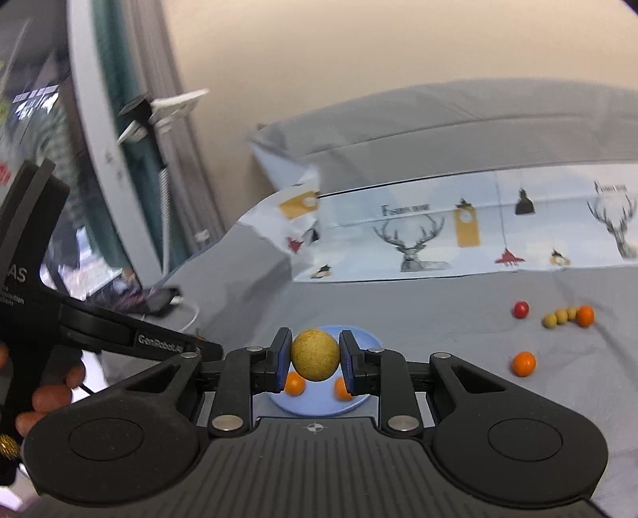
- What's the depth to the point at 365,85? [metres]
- 0.779 metres
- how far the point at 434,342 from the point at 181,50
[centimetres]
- 135.4 centimetres
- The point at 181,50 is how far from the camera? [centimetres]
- 90.5 centimetres
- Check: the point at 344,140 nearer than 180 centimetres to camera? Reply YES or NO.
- YES
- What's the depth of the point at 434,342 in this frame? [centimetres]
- 46.5 centimetres
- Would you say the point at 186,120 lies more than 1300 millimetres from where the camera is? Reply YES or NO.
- NO
